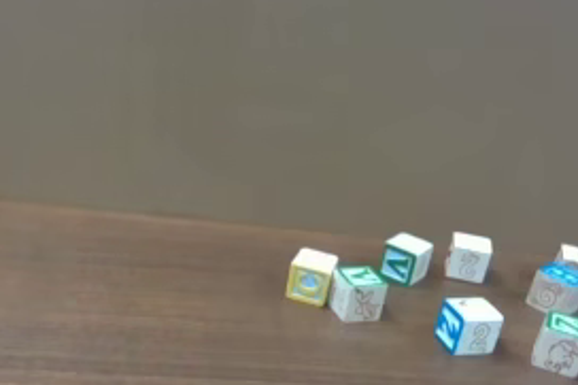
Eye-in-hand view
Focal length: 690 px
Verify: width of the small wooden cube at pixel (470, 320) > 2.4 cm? yes
